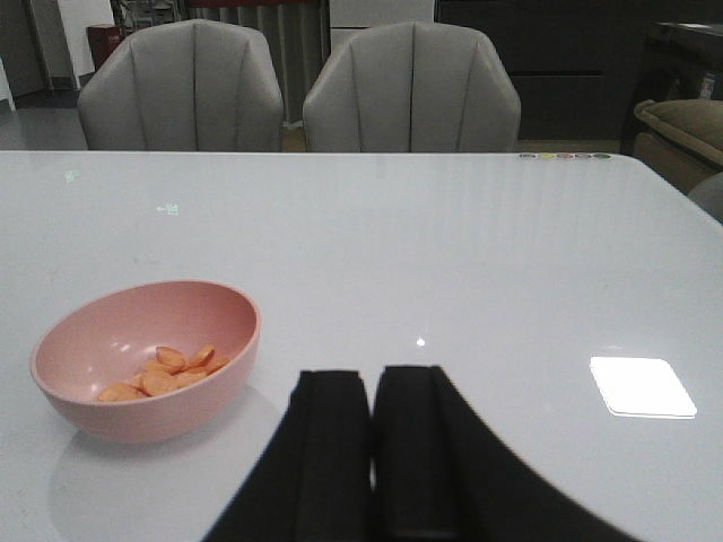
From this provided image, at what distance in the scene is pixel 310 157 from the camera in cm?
88.8

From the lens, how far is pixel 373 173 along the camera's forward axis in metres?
0.812

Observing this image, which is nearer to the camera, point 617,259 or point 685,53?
point 617,259

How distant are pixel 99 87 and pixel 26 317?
971mm

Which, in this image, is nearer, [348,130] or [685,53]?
[348,130]

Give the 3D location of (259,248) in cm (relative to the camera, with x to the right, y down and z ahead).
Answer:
(-10.5, -0.9, 58.7)

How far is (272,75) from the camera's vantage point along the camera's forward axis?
50.44 inches

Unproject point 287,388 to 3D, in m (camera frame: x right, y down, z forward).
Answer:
(-0.049, 0.091, 0.385)

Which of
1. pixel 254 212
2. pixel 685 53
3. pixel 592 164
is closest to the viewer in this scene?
pixel 254 212

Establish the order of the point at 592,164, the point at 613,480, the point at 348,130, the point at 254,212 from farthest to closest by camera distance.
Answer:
the point at 348,130
the point at 592,164
the point at 254,212
the point at 613,480

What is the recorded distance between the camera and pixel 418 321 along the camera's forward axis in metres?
0.459

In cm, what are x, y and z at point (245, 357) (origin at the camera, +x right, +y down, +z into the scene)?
(-6.6, 5.9, 32.8)

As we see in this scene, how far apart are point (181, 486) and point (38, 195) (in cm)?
57.6

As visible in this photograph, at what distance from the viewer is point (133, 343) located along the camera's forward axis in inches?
15.18

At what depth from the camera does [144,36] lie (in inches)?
52.22

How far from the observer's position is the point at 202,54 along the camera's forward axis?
134.4 cm

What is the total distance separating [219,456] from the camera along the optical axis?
331 millimetres

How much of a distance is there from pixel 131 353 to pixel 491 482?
353 millimetres

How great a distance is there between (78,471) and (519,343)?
0.310 m

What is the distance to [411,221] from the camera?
647 millimetres

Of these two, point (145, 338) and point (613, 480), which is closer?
point (613, 480)

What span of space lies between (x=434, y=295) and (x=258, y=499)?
16.82 inches

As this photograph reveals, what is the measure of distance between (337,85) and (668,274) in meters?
0.882
